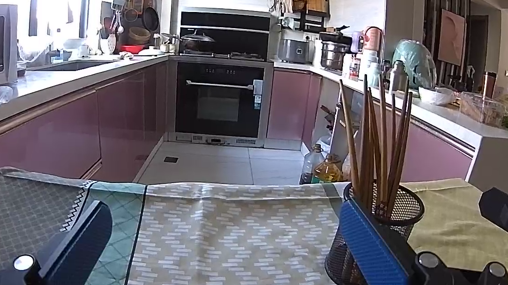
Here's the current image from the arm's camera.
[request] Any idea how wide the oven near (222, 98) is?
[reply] 0.83 m
